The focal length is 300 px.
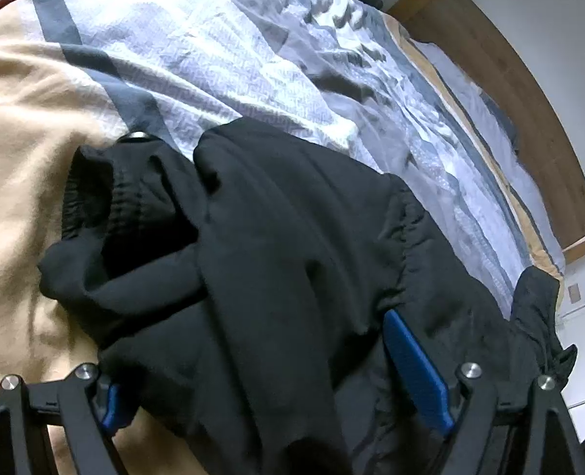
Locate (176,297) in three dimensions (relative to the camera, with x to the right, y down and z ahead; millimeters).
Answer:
(-32, 17, 78)

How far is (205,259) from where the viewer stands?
82 millimetres

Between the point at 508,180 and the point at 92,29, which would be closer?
the point at 92,29

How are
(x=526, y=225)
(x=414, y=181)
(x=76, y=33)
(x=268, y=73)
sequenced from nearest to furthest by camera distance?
(x=76, y=33) → (x=268, y=73) → (x=414, y=181) → (x=526, y=225)

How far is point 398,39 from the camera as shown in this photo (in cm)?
93.7

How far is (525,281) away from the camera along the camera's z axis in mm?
442

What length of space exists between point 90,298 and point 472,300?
0.630ft

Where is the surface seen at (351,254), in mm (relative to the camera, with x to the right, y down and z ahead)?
(22, 6, 110)

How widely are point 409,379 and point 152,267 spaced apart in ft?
0.290

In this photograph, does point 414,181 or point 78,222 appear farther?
point 414,181

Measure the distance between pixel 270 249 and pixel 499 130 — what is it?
153.1cm

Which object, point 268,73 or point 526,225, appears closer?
point 268,73

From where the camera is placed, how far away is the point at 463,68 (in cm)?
120.2

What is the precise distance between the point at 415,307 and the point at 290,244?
0.238 ft

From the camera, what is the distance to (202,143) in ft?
0.345

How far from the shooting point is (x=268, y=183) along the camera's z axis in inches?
4.04

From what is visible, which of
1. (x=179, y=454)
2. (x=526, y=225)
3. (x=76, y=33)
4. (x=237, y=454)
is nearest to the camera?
(x=237, y=454)

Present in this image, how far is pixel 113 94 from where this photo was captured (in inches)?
4.76

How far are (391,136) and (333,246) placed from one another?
0.282 meters

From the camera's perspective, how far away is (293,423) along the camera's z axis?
0.224 ft

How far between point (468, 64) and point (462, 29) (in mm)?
200

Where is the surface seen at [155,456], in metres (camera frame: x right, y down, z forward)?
(-0.050, 0.084, 0.081)

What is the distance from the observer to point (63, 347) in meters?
0.085
